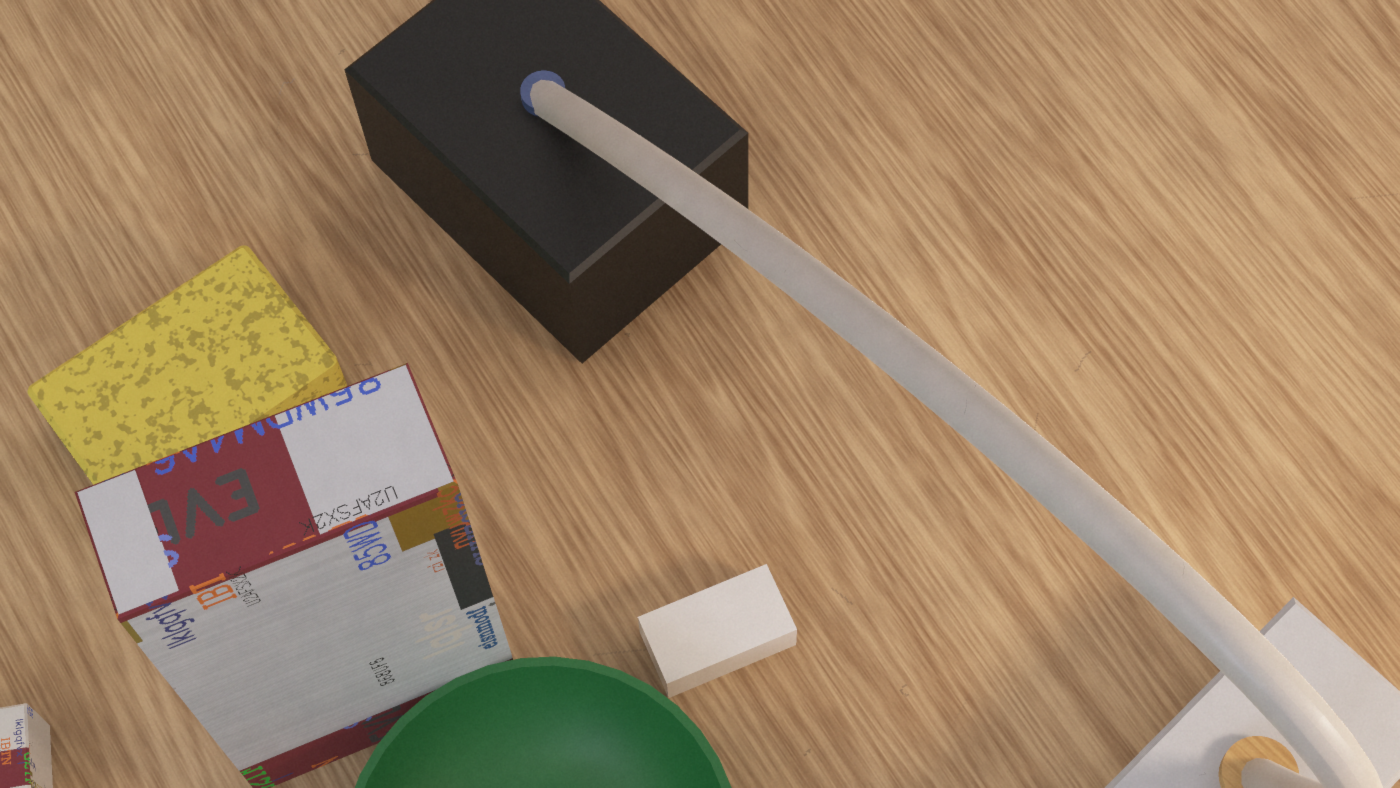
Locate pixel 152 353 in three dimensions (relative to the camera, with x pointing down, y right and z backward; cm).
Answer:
(-1.4, -18.5, -76.8)

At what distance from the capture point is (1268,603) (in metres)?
0.76

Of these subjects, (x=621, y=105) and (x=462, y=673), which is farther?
(x=621, y=105)

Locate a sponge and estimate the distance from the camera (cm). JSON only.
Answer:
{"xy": [187, 370], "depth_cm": 76.6}

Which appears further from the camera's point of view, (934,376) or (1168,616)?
(934,376)

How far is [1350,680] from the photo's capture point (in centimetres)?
69.4

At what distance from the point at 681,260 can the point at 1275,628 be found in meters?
0.24

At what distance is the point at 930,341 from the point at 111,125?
31.2 centimetres

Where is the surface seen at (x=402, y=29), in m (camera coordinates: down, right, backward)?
(-0.125, -0.102, -0.778)

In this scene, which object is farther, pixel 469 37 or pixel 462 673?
pixel 469 37

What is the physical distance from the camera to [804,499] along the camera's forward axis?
77.6 cm

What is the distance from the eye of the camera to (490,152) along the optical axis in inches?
29.82

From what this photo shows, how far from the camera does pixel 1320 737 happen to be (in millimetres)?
522

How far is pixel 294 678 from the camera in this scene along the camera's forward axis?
0.66 m

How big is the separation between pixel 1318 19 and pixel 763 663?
325 mm

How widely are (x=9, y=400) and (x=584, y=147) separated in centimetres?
22.3

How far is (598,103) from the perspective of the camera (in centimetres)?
76.4

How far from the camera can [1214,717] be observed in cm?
69.1
